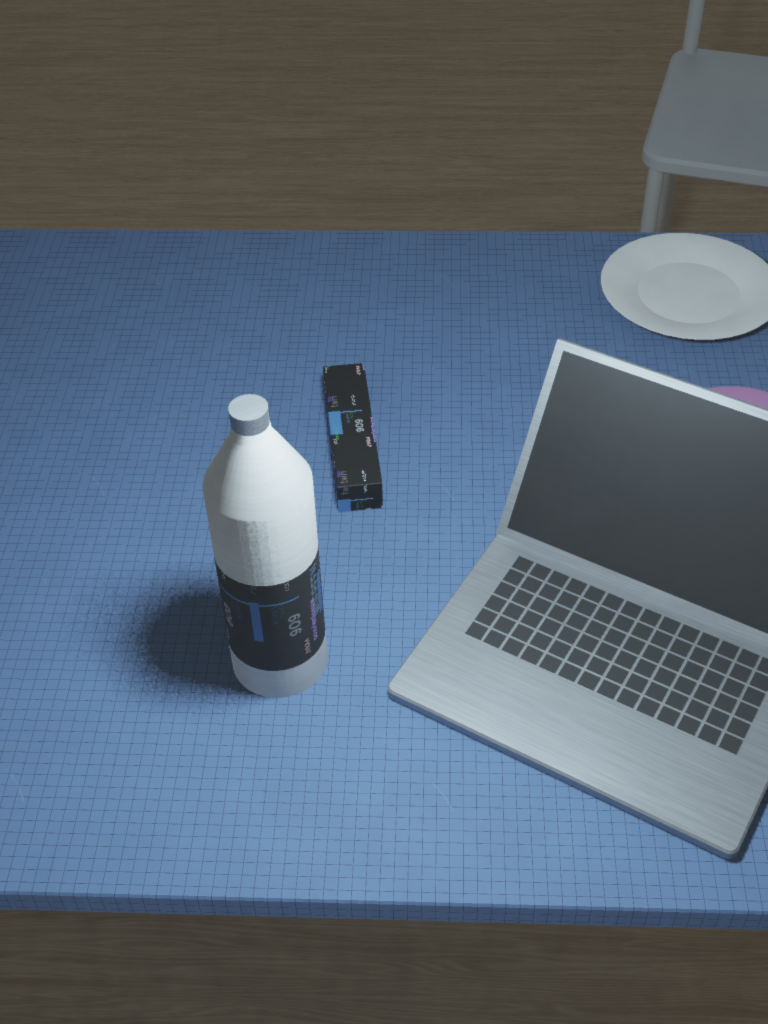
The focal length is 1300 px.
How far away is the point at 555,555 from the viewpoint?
1266 millimetres

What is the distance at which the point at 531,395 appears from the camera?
1451mm

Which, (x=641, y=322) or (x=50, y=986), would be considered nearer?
(x=641, y=322)

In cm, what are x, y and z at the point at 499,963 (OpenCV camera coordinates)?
(15.2, 59.6, 170.9)

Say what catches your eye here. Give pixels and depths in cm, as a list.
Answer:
- box (352, 438): 135.3 cm
- plate (688, 286): 157.8 cm

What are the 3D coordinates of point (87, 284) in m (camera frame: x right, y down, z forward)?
(-0.369, -0.283, 1.612)

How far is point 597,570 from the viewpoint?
1249 millimetres

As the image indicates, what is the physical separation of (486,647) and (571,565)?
13.2 cm

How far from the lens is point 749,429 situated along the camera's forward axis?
116.6 centimetres

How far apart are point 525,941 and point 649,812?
737 millimetres

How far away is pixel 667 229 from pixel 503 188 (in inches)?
16.89

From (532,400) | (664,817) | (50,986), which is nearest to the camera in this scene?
(664,817)

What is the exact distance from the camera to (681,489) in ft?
3.940

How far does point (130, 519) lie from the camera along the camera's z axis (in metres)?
1.330

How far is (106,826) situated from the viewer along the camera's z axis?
1084 millimetres

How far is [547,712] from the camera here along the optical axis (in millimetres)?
1140

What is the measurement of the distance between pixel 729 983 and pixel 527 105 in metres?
2.269

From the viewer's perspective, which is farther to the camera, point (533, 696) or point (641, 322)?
point (641, 322)
